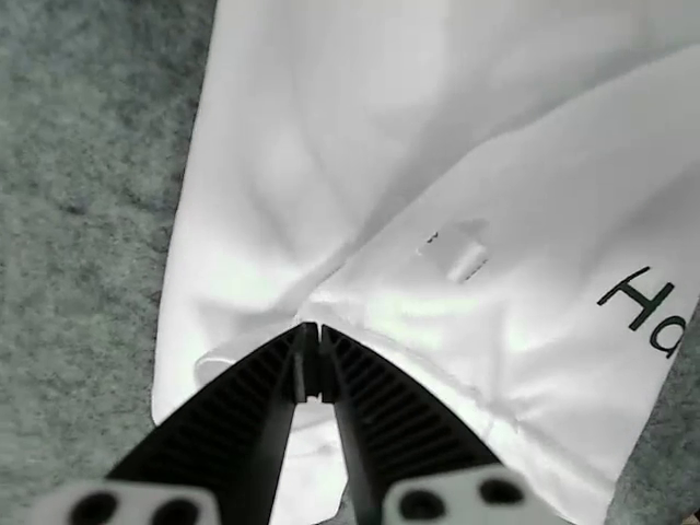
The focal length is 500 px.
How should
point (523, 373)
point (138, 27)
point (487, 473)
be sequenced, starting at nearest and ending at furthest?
point (487, 473) < point (138, 27) < point (523, 373)

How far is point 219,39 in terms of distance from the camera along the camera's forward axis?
0.446 feet

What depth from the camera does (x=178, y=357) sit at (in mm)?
175

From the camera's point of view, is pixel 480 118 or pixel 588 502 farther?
pixel 588 502

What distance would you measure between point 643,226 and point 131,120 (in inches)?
6.07

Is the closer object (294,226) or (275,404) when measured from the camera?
(275,404)

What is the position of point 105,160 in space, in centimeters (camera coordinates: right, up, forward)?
(-6.9, 2.9, 15.0)

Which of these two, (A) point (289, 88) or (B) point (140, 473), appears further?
(A) point (289, 88)

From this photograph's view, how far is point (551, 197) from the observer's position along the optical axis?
149 mm

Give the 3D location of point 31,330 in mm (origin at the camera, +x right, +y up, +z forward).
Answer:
(-107, -26, 176)

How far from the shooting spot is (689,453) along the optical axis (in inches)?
8.24

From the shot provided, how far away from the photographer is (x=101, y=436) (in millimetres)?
198

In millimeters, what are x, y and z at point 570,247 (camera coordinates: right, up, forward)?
(71, 3, 152)

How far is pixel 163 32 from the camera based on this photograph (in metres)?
0.135

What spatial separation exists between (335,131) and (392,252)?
40mm

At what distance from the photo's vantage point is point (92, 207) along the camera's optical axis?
0.513 ft

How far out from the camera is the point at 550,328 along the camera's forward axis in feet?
0.516

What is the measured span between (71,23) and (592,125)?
0.147 meters

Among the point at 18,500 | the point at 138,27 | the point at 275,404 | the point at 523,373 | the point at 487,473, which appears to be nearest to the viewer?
the point at 487,473

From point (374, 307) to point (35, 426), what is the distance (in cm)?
14.4

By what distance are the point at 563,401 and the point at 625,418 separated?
0.070 feet

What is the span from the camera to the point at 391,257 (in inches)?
6.04
